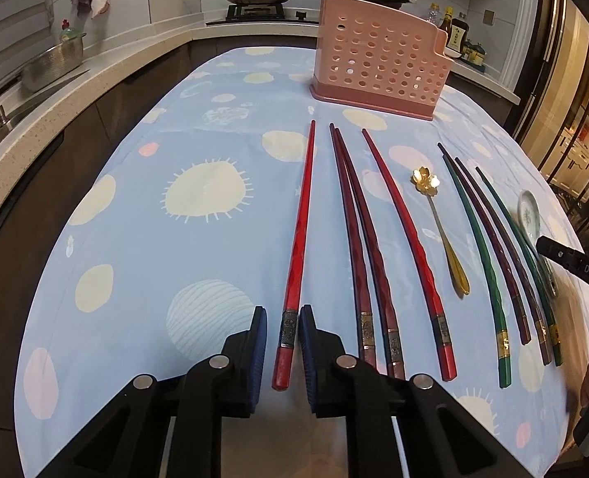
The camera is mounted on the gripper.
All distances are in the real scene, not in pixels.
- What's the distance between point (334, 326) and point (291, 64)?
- ~455 millimetres
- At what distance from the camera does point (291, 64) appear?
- 390 millimetres, roughly.
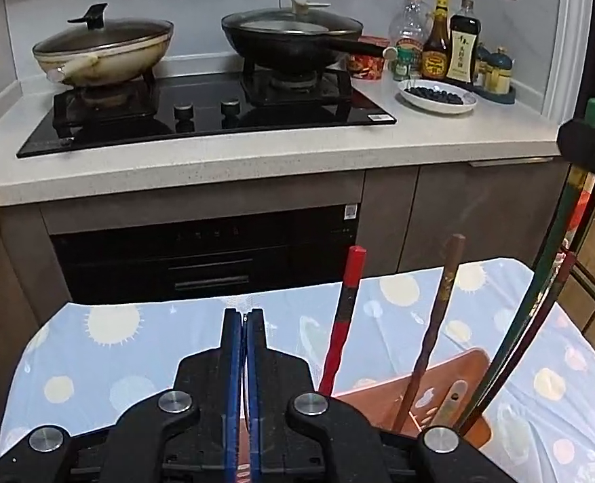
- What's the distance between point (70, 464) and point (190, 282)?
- ~773 millimetres
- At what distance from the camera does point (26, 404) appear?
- 336 millimetres, roughly.
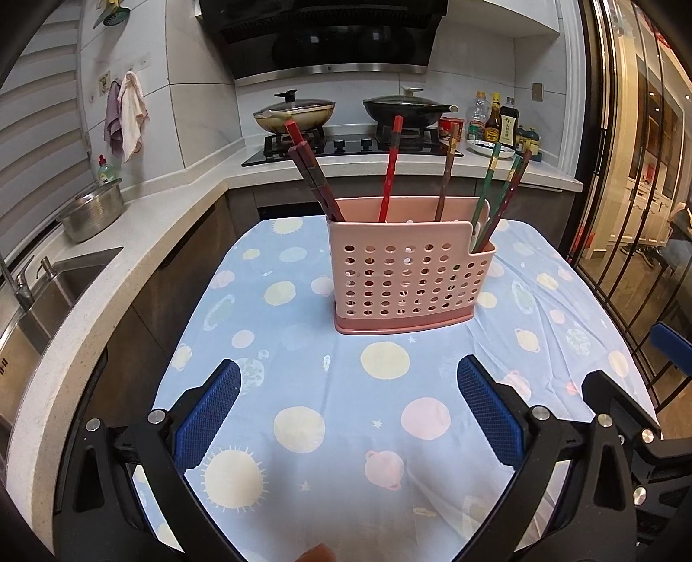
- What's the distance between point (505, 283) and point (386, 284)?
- ~236 millimetres
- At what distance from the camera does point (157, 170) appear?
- 678 millimetres, roughly.
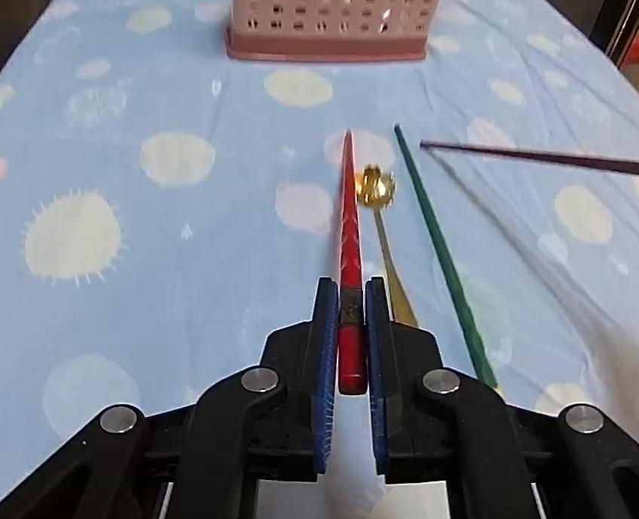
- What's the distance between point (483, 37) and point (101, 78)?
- ~394 millimetres
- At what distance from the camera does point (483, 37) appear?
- 445 millimetres, roughly.
